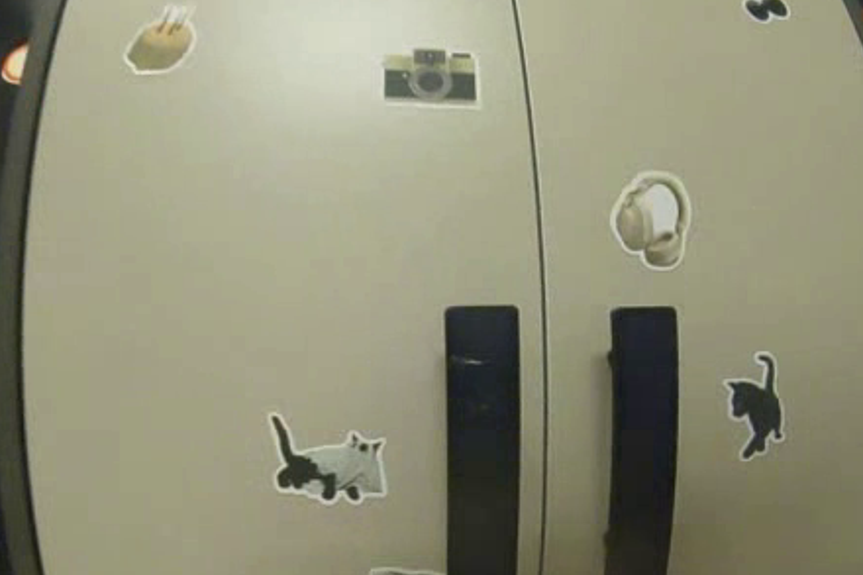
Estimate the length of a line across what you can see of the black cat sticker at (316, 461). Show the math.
Actual span ≈ 4.5 cm
Opposite edges: (279, 454), (382, 476)
Span in pixels = √((382 − 279)² + (476 − 454)²) = 105 px
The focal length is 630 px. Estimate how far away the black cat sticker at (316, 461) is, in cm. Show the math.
Distance = focal length × actual span / span in pixels = 630 × 4.5 / 105 = 27.0 cm
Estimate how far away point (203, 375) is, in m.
0.259
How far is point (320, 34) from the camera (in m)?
0.266
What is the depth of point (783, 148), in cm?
26.5
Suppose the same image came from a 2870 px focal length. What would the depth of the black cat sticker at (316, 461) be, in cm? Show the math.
Distance = focal length × actual span / span in pixels = 2870 × 4.5 / 105 = 123.0 cm
